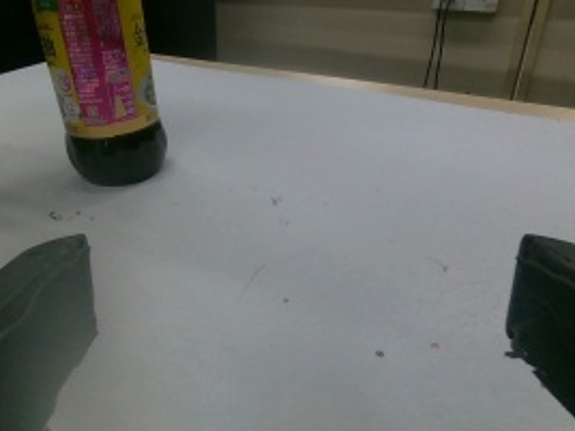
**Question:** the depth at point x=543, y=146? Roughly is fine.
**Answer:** I'd say 34 centimeters.

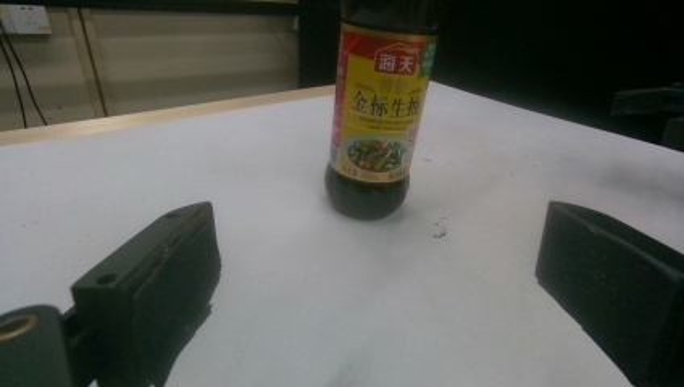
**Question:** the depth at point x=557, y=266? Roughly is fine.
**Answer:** I'd say 9 centimeters.

